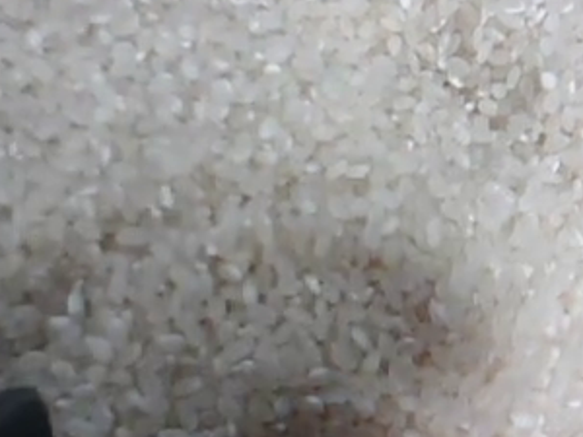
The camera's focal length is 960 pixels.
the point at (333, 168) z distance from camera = 163 mm
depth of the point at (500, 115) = 173 mm
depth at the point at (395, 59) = 175 mm
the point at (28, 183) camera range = 157 mm
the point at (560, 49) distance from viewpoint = 179 mm
